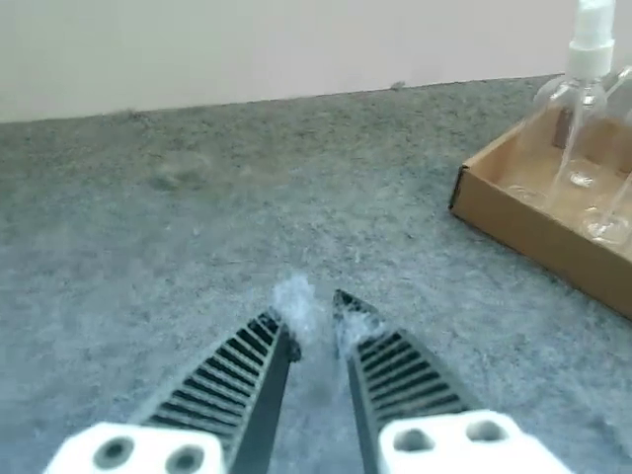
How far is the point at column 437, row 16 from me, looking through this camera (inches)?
approx. 16.8in
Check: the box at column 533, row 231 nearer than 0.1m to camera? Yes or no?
no
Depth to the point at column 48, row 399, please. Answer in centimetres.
approx. 21.8cm
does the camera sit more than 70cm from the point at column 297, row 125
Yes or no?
no
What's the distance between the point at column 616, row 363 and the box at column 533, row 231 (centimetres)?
approx. 8.7cm
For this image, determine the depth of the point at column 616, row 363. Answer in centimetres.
approx. 24.2cm
